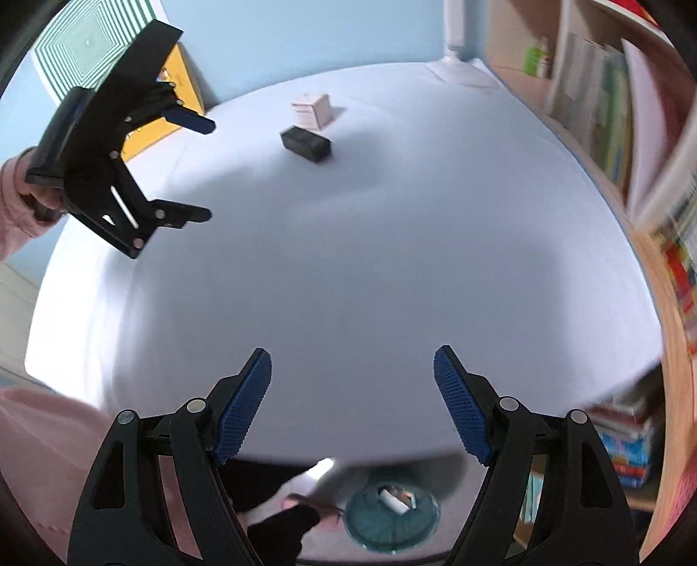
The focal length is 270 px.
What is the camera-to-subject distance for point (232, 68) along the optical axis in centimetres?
42.9

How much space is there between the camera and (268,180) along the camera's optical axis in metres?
0.305

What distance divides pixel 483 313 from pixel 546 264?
0.087 m

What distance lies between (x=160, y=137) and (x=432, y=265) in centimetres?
72.7

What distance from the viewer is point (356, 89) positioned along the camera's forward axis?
0.393 metres

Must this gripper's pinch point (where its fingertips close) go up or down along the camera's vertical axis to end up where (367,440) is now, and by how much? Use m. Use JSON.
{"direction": "down", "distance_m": 0.077}

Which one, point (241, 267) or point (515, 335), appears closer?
point (515, 335)

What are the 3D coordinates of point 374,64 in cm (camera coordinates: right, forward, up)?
(5.3, 45.5, 49.4)

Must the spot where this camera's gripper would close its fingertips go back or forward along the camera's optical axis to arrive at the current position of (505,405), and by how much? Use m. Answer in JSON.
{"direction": "back", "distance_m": 0.061}

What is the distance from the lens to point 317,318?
0.217 m

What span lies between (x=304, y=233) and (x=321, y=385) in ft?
0.471

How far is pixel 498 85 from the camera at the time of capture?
0.362m

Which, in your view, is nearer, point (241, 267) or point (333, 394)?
point (333, 394)

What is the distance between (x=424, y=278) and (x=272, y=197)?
0.193 metres

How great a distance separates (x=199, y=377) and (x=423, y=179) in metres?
0.301

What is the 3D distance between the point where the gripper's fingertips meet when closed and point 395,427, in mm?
85

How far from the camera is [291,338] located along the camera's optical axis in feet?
0.696

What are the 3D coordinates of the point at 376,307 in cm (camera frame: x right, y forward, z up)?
(2.0, 21.3, -1.9)

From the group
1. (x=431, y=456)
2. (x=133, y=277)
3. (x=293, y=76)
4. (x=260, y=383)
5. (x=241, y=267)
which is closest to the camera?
(x=260, y=383)

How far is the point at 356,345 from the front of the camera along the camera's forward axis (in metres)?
0.202

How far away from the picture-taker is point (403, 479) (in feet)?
0.508

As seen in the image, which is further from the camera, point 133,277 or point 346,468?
point 133,277

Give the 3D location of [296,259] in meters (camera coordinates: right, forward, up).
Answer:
(-0.052, 0.245, 0.022)

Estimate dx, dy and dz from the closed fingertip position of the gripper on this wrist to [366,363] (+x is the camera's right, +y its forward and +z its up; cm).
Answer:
(1.0, 6.6, -2.4)

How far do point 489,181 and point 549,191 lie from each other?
81 millimetres

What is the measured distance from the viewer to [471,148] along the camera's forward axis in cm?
28.2

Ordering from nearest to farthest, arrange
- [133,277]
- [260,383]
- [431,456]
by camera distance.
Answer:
[260,383]
[431,456]
[133,277]
